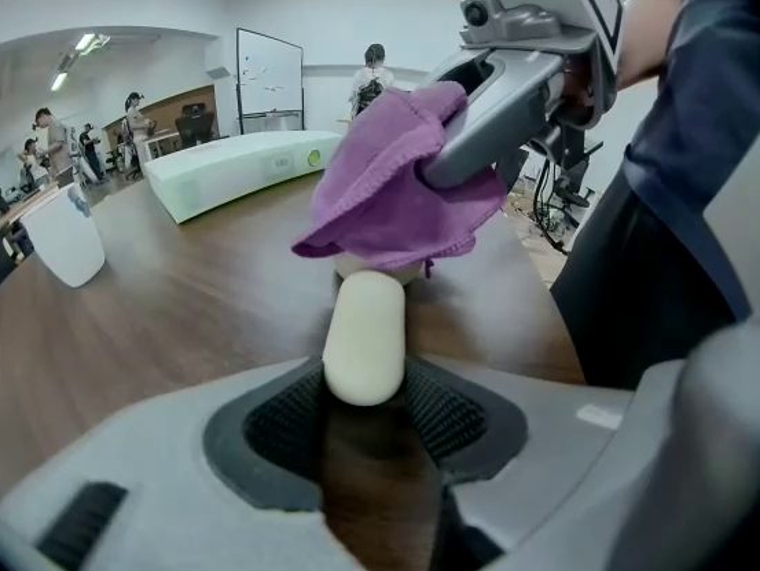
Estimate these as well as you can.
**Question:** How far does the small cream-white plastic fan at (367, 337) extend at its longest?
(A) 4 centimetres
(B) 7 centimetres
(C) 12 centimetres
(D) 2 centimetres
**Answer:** (B) 7 centimetres

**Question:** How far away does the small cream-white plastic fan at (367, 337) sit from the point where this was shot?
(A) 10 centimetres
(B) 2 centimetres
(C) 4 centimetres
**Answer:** (A) 10 centimetres

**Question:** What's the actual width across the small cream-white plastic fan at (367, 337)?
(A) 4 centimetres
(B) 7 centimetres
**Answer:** (A) 4 centimetres

